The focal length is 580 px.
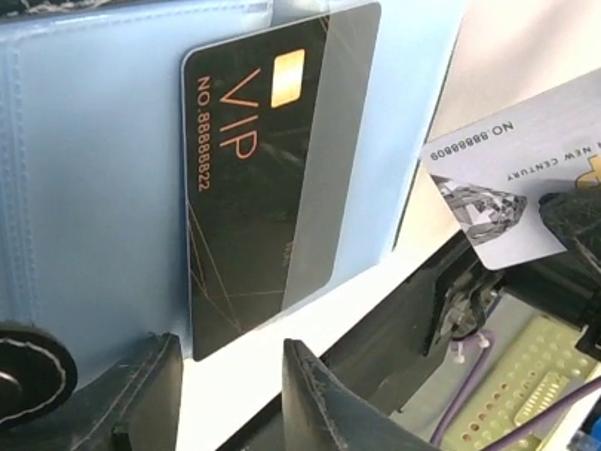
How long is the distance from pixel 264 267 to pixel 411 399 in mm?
305

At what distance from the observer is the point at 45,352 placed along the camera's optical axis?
80mm

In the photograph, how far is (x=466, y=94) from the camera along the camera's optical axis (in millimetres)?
234

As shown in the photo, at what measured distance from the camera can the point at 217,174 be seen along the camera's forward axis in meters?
0.124

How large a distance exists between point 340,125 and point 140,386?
0.083 metres

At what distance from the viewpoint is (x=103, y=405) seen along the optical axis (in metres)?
0.089

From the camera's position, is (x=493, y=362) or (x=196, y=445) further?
(x=493, y=362)

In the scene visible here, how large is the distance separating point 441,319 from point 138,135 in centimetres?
28.8

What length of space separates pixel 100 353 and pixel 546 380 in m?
0.613

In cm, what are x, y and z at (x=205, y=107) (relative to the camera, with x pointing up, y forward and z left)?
(2.3, 11.3, 1.8)

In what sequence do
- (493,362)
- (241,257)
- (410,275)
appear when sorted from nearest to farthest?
(241,257) < (410,275) < (493,362)

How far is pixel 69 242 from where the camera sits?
0.103m

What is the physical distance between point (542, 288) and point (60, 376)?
13.58 inches

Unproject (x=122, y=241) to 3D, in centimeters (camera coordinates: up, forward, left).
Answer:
(-0.3, 11.3, 3.5)

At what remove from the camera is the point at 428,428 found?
0.537m

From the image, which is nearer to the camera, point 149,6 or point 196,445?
point 149,6

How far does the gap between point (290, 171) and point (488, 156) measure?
70 mm

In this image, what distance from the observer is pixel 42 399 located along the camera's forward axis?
8.2 cm

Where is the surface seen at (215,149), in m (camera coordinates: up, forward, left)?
(0.016, 0.121, 0.018)

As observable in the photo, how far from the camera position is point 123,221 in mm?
111

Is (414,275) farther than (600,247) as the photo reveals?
Yes

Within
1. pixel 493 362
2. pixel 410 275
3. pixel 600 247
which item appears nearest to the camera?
pixel 600 247

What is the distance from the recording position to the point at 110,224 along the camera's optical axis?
0.109 m
